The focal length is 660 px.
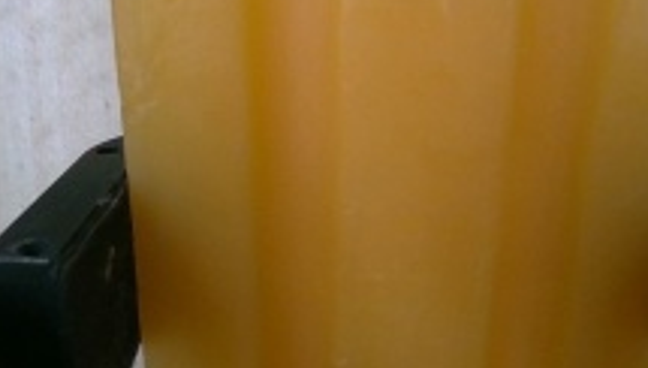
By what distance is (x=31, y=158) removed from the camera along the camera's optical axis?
7.51 inches

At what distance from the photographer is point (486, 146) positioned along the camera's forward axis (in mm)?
71

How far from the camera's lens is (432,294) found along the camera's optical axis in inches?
3.00

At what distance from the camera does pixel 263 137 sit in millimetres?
73

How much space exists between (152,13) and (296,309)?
0.037 metres

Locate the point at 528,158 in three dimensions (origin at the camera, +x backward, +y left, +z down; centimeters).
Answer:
(-7.3, -2.3, -0.3)

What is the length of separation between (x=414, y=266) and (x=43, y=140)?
5.86 inches

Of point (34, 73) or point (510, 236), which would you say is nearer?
point (510, 236)

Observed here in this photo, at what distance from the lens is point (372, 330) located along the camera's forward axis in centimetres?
7.8

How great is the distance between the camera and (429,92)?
69 mm

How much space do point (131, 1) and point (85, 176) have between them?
2.4 cm

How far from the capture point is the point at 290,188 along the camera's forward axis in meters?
0.074

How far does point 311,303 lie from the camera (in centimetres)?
7.8

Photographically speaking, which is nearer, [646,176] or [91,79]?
[646,176]

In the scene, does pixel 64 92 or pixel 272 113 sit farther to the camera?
pixel 64 92

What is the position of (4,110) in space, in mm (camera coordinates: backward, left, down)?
(-190, 93, -22)

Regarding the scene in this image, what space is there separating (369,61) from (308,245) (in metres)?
0.022

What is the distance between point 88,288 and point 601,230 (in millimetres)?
57

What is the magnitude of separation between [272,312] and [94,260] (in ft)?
0.069

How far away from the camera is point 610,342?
0.081m

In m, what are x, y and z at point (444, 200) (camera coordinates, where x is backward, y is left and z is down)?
(-0.073, -0.013, 0.002)
